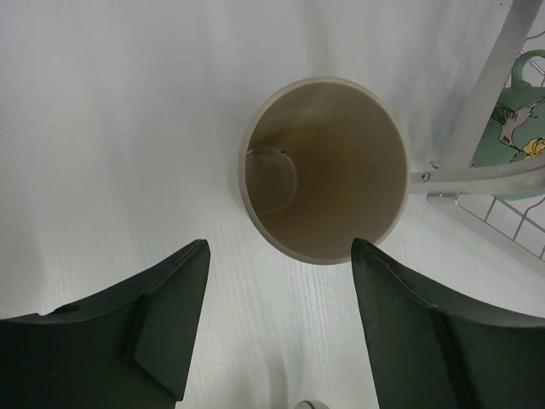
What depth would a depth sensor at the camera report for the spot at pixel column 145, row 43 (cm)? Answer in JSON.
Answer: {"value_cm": 24.4}
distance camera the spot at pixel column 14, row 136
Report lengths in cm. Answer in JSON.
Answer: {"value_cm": 22.4}
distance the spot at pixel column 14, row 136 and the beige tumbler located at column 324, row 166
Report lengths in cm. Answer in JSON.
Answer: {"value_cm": 21.4}
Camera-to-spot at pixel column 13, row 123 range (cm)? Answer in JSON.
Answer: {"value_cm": 22.3}
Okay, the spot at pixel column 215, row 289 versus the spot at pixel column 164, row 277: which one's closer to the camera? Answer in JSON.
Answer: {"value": "spot at pixel column 164, row 277"}
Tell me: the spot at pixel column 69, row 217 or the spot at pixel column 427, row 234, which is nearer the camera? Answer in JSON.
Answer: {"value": "spot at pixel column 69, row 217"}
